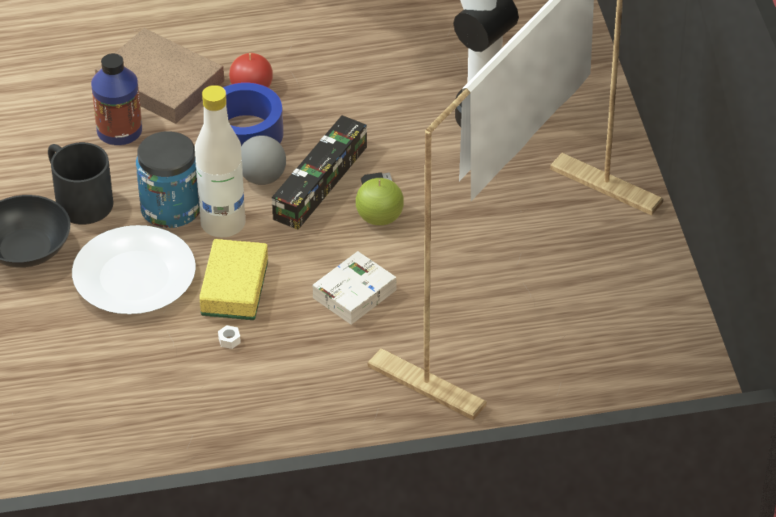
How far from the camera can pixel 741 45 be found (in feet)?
10.215

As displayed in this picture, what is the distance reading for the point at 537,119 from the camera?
10.709ft

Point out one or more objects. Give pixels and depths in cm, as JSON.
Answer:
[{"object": "plate", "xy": [133, 269], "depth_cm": 348.3}, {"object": "bottle", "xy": [219, 169], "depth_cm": 344.0}]

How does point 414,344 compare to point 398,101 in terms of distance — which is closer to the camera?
point 414,344

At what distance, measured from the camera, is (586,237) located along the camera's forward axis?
11.567ft

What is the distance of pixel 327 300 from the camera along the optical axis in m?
3.425

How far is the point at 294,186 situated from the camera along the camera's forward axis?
3533 millimetres

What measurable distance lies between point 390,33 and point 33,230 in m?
0.623

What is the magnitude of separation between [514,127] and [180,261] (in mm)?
530

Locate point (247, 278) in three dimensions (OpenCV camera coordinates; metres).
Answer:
(-0.182, 0.026, 3.429)

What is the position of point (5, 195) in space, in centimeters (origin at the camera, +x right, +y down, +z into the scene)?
(-51.8, -8.5, 358.7)

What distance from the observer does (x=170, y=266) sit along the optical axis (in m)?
3.484

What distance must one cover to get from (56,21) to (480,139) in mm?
935

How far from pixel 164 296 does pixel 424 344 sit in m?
0.375

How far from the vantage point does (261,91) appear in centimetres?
365.9

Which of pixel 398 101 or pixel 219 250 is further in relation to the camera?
pixel 398 101

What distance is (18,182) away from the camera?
11.826ft
